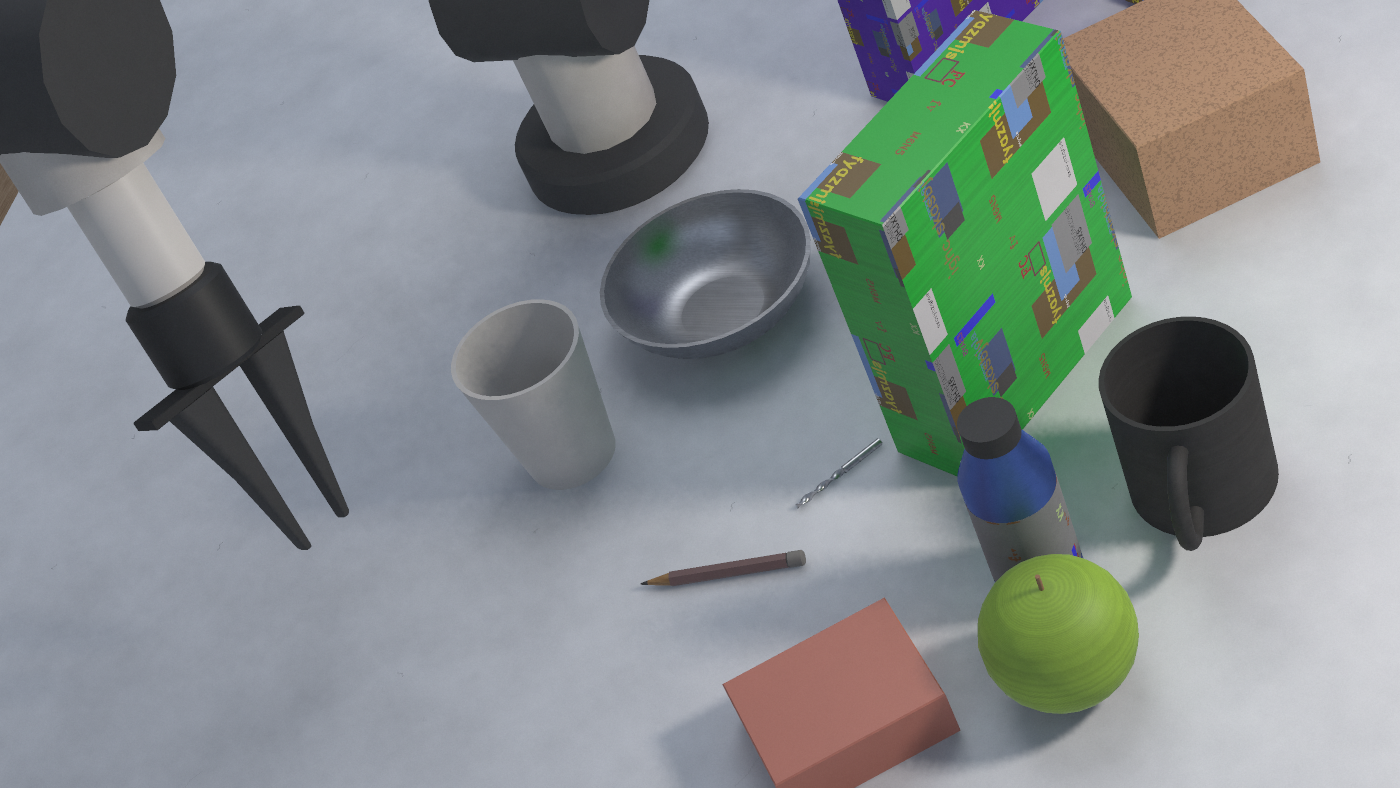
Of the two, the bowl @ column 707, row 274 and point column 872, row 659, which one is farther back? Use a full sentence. Given the bowl @ column 707, row 274 and point column 872, row 659, the farther one from the lens is the bowl @ column 707, row 274.
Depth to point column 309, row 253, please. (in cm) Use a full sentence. The camera sees point column 309, row 253 at a depth of 162 cm.
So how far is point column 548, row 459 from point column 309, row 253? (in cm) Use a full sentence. The segment joining point column 548, row 459 and point column 309, row 253 has a length of 36 cm.
